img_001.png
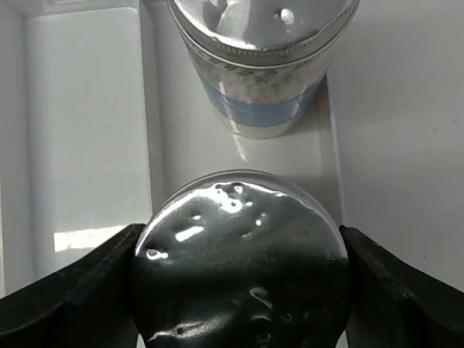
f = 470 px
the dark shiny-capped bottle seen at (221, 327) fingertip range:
40 millimeters
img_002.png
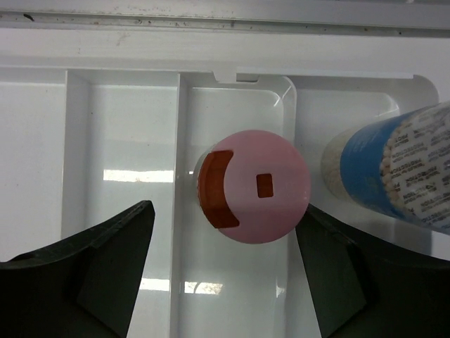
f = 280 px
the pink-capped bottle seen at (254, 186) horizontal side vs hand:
right
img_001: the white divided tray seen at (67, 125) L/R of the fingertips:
left
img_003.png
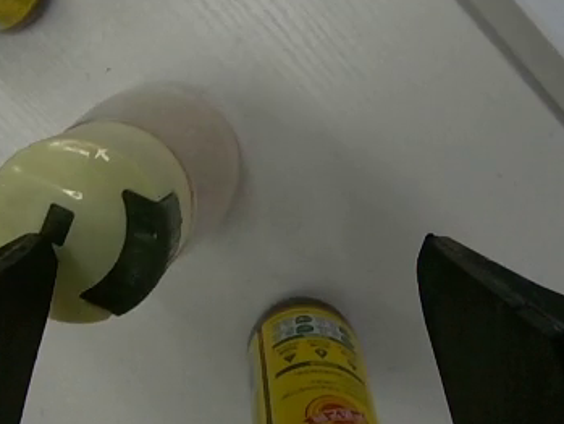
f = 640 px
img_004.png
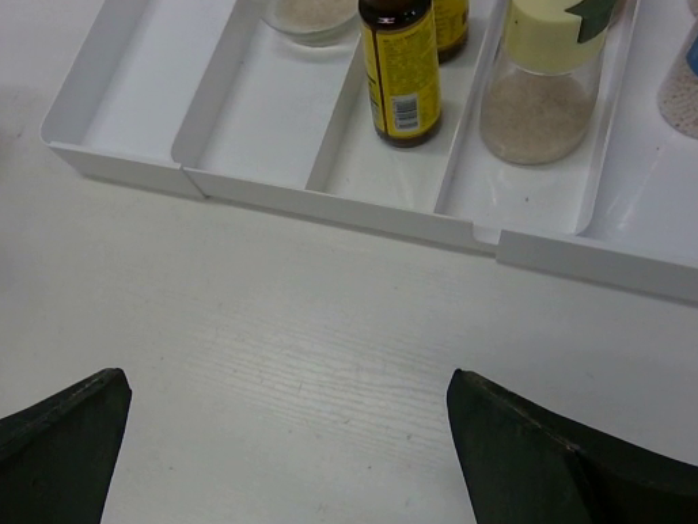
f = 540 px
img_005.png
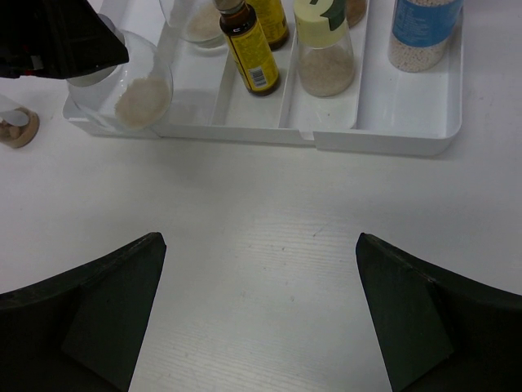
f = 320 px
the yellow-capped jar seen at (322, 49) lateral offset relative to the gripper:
61 millimeters to the right
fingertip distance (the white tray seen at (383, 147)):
231 millimeters
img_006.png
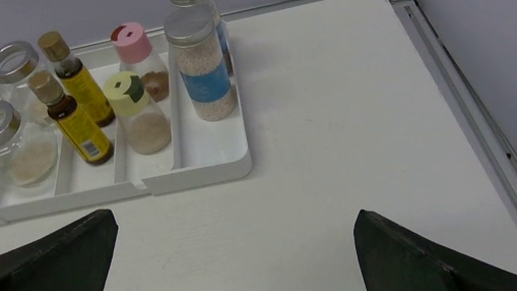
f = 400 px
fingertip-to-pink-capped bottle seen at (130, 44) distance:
427 millimeters
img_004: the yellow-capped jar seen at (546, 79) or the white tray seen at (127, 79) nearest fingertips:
the yellow-capped jar
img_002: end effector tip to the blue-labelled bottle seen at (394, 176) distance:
83 millimeters
